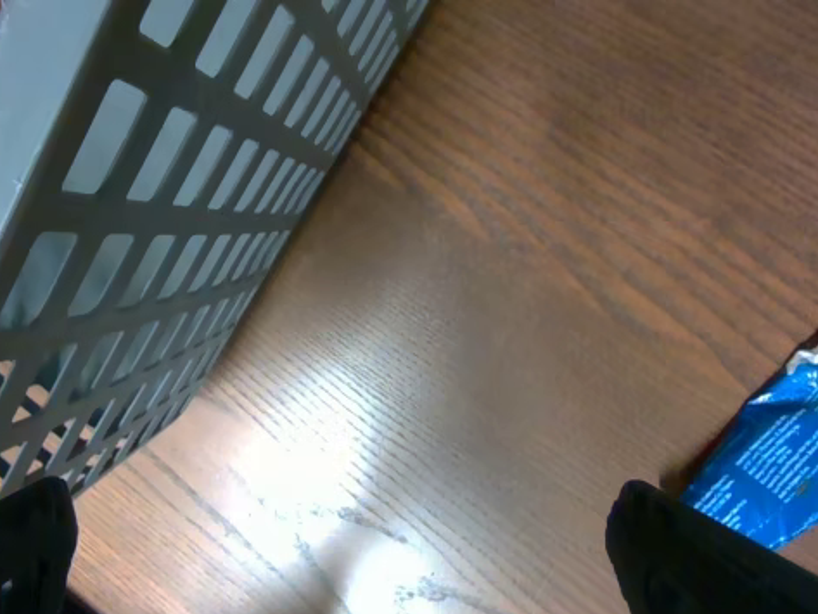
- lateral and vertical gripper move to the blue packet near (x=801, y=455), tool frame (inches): right 9.0, down 4.4
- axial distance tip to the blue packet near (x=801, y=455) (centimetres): 14.5
